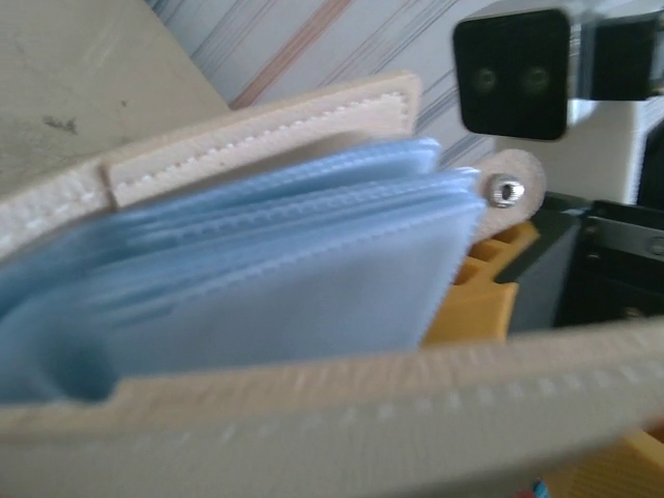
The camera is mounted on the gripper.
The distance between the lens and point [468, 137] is 0.642 metres.
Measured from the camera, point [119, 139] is 0.430 metres away.
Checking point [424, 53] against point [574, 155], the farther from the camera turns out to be point [424, 53].
